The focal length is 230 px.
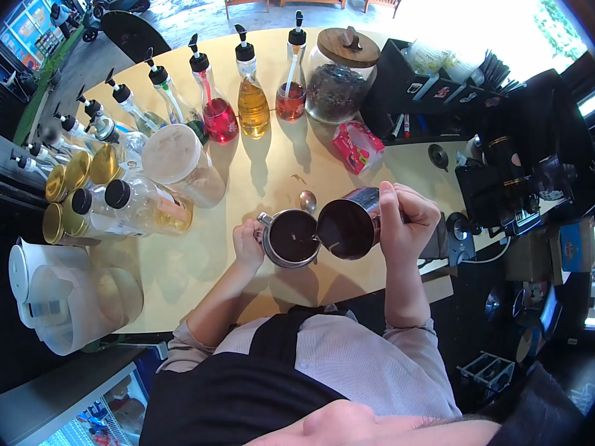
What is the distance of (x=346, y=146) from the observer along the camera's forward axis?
19.64 inches

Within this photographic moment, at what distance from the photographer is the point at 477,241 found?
533mm

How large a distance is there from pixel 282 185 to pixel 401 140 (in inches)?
12.79

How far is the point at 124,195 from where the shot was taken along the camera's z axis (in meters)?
0.24

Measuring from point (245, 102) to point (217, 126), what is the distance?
3.75 inches

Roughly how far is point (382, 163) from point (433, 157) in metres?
0.18

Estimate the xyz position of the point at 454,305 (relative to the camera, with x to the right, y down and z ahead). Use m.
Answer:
(1.376, 0.697, 1.542)

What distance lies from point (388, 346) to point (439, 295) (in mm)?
1255

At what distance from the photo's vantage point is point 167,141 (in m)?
0.27

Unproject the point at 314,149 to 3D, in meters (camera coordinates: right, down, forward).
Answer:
(0.040, -0.171, 0.517)

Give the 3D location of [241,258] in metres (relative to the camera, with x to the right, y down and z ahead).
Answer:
(-0.096, 0.061, 0.385)

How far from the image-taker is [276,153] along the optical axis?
0.51m

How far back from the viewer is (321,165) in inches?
20.21

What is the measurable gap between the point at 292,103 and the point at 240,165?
0.601ft

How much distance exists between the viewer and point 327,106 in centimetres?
46.7

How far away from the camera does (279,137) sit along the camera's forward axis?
0.51 meters

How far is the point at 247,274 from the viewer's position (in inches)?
15.51

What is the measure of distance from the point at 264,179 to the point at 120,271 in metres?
0.41
